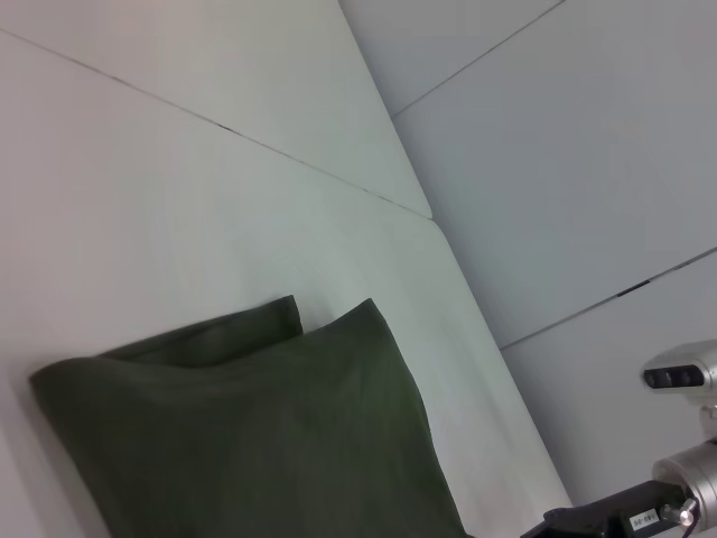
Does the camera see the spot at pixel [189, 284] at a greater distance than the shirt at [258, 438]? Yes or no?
Yes
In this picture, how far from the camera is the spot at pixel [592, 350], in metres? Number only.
0.859
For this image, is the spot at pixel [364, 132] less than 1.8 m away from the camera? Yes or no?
Yes
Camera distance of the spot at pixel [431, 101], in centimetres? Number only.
98.0
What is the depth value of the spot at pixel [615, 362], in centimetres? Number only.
84.6
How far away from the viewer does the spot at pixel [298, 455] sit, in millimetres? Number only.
344
